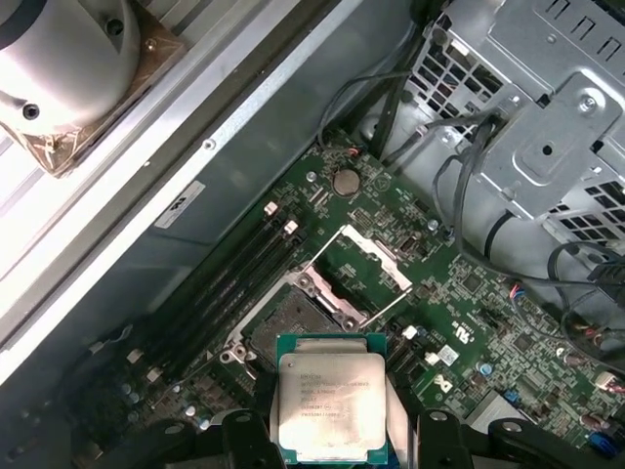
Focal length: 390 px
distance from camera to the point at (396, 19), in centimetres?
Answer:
24.9 cm
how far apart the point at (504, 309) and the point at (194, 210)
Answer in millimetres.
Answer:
236 mm
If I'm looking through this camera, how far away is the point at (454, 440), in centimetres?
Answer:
9.8 cm
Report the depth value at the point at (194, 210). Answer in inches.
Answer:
8.4 in
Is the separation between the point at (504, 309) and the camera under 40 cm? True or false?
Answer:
true
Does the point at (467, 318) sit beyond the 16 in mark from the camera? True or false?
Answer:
false
